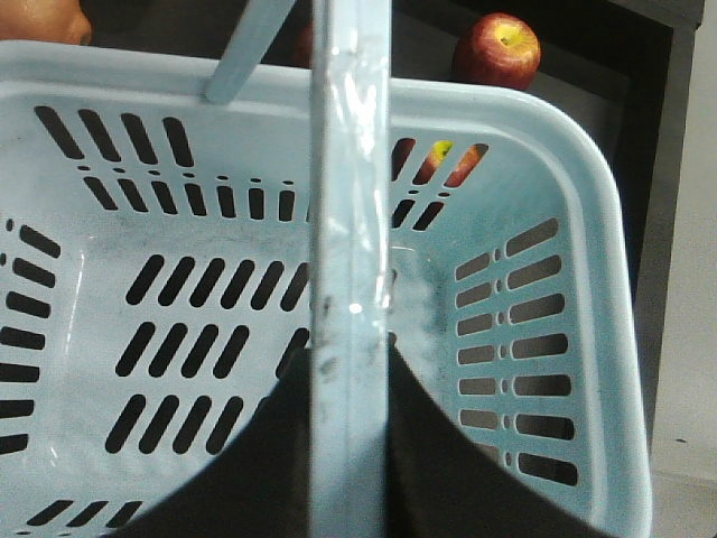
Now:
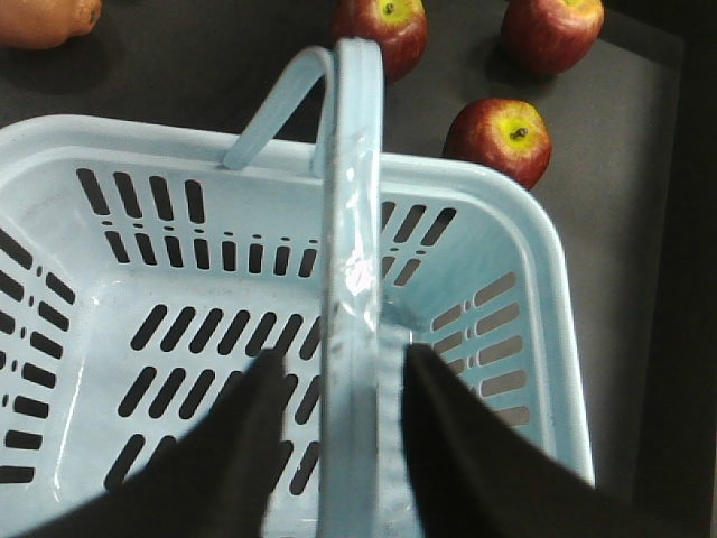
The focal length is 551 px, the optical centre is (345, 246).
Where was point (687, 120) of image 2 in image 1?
[623, 148]
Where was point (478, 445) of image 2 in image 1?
on the gripper
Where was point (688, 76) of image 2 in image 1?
[628, 109]
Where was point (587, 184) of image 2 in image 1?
hidden
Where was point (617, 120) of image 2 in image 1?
hidden
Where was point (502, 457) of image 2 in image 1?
on the gripper
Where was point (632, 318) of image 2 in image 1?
hidden
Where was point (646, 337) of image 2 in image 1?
hidden
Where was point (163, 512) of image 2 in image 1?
on the gripper
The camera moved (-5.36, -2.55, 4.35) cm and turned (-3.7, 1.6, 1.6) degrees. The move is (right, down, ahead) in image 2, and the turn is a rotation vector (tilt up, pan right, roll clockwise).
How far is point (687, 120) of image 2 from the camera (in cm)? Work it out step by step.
In image 1: (623, 148)
Lens distortion: small
With the camera's turn undone = (623, 148) rotated by (3.7, -1.6, -1.6) degrees = (604, 105)
Parallax in x = 604 - 687 = -83 px
Pixels from centre = 604 - 345 = 259 px
Depth = (focal length * move right - pixels from centre * move ahead) / parallax = (551 * (-5.36) - 259 * 4.35) / (-83) = (-2953.36 - 1126.65) / (-83) = -4080.01 / (-83) = 49.2 cm
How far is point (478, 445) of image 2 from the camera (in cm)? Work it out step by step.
In image 1: it moves with the camera, so can't triangulate
Depth: about 9.1 cm
